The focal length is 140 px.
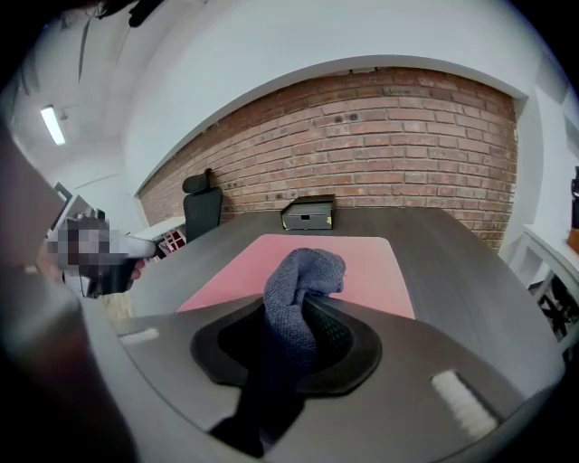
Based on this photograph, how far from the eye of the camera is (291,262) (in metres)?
0.101

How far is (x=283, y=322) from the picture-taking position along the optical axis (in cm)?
7.6

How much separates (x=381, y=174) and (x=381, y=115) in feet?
0.906

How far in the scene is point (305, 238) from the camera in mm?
464

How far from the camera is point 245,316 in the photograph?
0.221 feet

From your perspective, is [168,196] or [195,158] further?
[168,196]

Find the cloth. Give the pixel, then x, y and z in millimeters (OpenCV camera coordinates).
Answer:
(305, 274), at (13, 38, 101)

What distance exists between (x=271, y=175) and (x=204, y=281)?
2.164ft

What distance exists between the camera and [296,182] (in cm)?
74.4

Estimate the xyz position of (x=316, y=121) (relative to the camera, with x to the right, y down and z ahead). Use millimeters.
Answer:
(136, -510, 572)

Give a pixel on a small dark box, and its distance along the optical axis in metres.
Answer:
(308, 214), 0.500 metres

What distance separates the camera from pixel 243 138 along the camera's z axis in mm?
759

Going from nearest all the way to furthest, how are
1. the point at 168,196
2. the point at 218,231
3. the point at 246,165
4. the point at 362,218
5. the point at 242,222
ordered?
the point at 362,218 < the point at 218,231 < the point at 242,222 < the point at 246,165 < the point at 168,196

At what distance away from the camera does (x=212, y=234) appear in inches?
25.85

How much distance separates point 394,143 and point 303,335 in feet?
2.488

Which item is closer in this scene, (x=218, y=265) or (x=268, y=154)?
(x=218, y=265)

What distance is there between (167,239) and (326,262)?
225.6cm

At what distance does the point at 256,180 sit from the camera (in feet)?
2.765

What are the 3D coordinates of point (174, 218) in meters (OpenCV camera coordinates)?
(-1.472, -0.086, 1.459)
